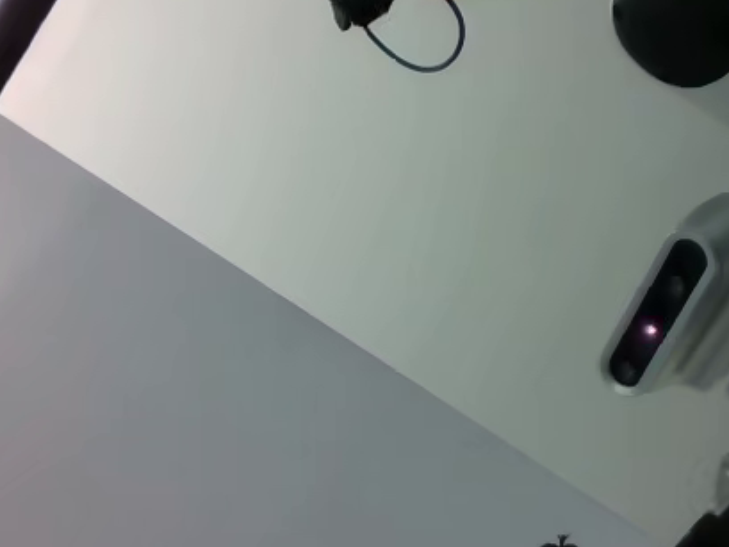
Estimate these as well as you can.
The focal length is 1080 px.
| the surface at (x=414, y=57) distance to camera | 2.36 m |
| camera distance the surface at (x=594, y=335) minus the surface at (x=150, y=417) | 1.30 m |
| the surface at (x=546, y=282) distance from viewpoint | 2.21 m |
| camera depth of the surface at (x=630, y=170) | 2.14 m |
